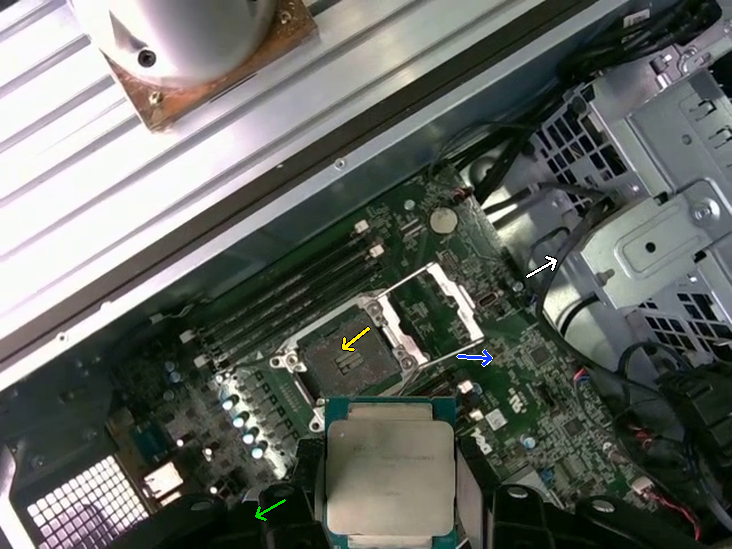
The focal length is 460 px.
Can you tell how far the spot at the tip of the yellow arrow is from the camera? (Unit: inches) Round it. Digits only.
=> 13
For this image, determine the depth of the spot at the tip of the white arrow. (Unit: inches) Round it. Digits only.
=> 11
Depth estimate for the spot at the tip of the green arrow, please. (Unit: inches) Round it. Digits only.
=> 4
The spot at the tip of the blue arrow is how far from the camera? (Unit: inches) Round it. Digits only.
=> 13
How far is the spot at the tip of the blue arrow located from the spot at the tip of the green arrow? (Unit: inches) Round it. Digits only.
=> 10
